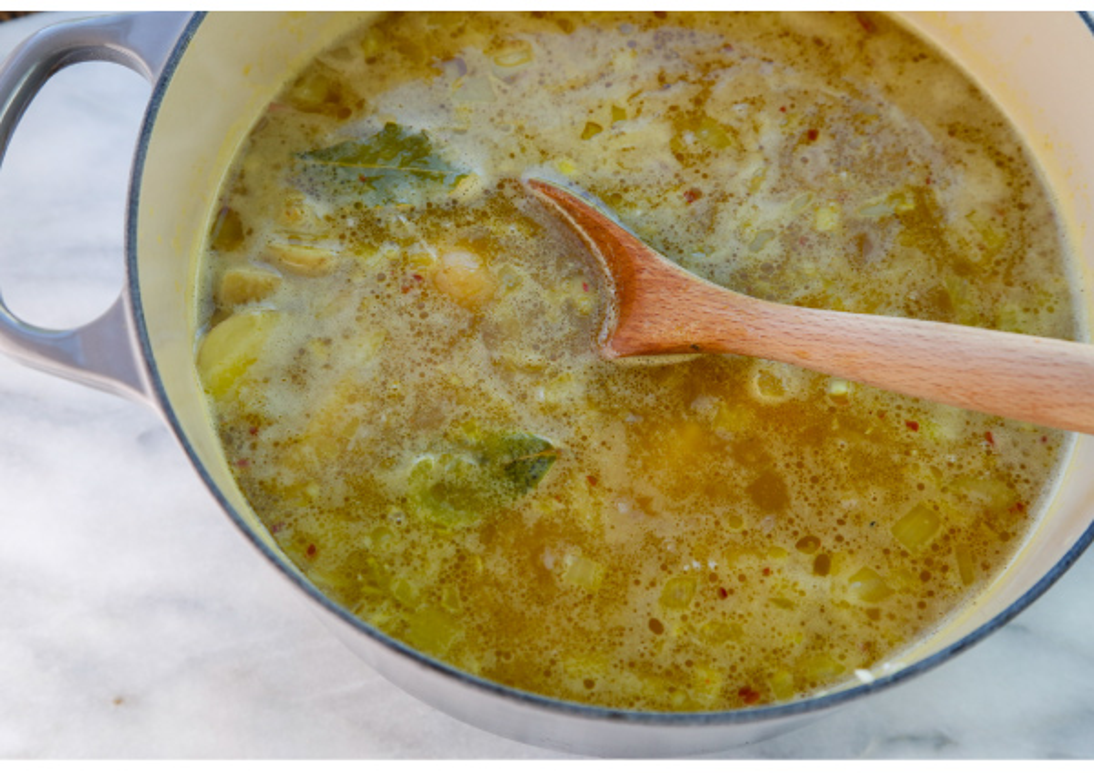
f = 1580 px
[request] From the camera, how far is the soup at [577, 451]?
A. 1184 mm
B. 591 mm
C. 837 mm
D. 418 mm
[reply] D. 418 mm
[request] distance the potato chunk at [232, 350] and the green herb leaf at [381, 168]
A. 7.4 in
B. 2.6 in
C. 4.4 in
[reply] B. 2.6 in
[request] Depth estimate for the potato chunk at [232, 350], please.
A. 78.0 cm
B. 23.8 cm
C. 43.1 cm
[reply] C. 43.1 cm
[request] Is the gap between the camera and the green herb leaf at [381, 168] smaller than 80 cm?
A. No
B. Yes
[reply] B. Yes
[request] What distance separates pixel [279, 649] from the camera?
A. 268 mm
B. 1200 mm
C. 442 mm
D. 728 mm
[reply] C. 442 mm
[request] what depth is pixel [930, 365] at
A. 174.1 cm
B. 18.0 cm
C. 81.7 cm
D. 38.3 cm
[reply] D. 38.3 cm
